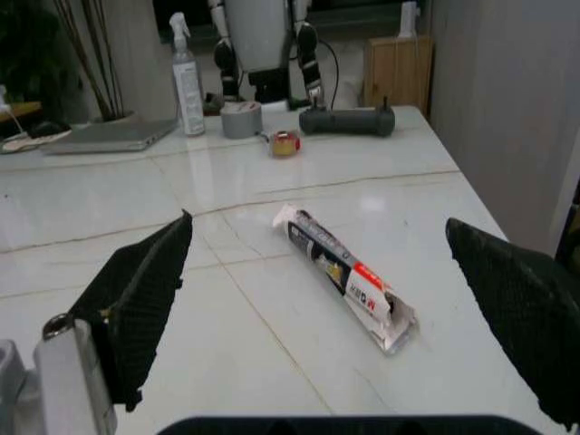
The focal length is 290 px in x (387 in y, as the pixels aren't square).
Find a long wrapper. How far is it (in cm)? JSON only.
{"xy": [387, 317], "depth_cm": 24.5}
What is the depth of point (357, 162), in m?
0.547
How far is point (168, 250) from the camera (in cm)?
9.5
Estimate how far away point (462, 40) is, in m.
0.946
